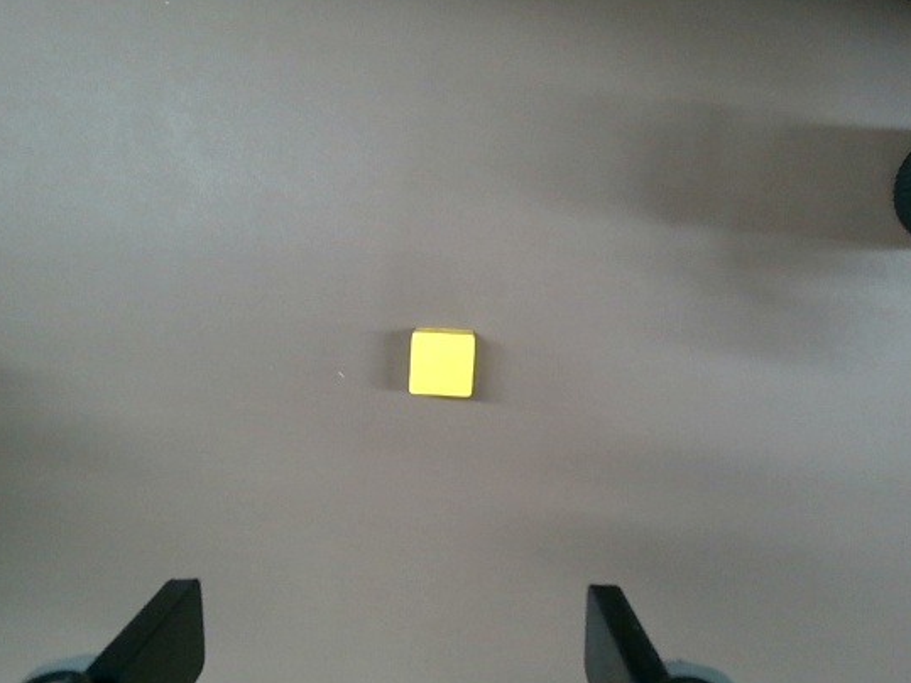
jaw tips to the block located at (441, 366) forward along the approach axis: 354 mm
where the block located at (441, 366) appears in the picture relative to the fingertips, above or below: above
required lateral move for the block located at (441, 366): right
